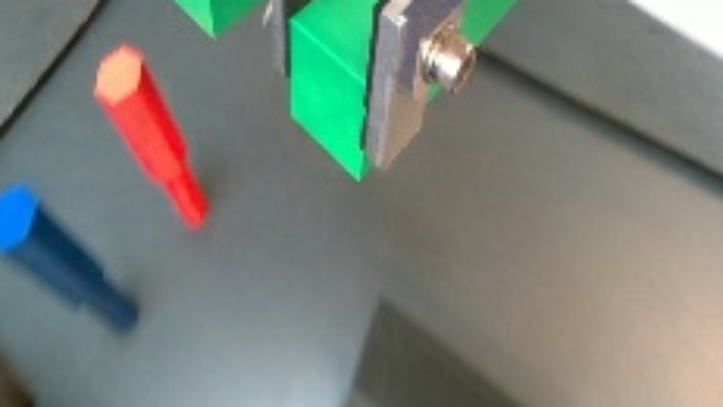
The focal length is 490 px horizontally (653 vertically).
[INFO] distance camera to the blue peg at <17, 226> (centimetres): 19.0
[INFO] width across the red peg at <126, 89> (centimetres): 2.3
[INFO] the red peg at <126, 89> long side (centimetres): 10.1
